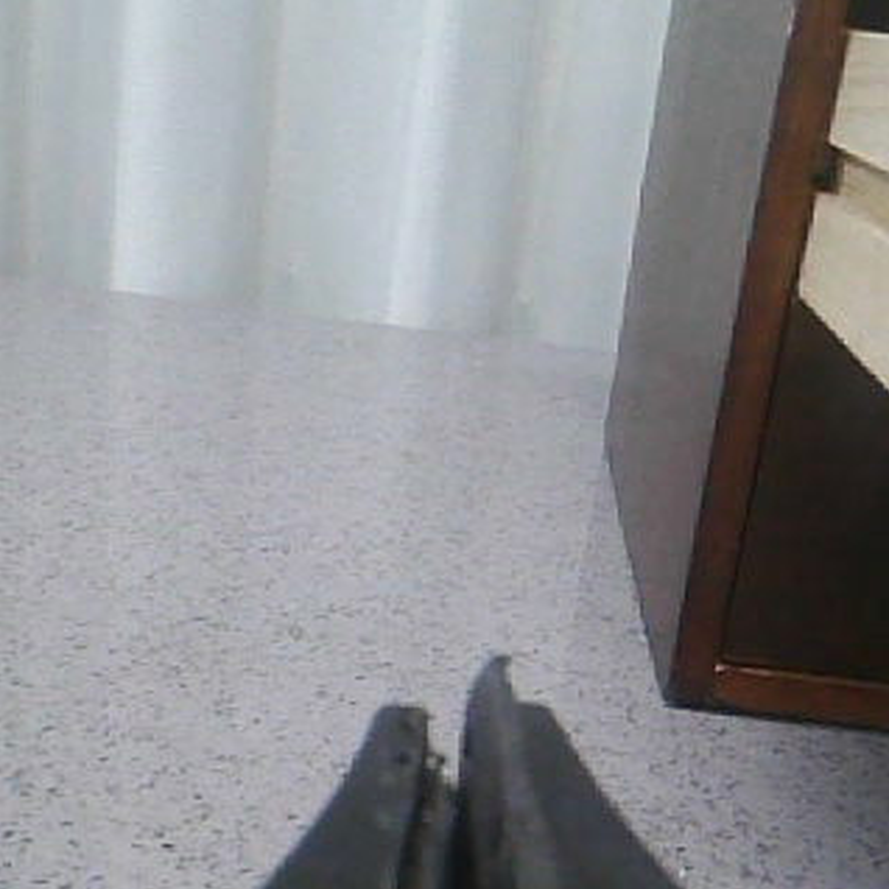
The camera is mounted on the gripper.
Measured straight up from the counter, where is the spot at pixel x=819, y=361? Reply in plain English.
It's 10.0 cm up.
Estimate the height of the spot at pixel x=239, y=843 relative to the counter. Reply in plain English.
It's 0.0 cm up.
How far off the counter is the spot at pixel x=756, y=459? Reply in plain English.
It's 7.3 cm up.
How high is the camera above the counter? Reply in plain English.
It's 17.0 cm up.
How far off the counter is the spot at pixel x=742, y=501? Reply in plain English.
Its height is 6.1 cm.
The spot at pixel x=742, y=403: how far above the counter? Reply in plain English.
Its height is 8.7 cm.
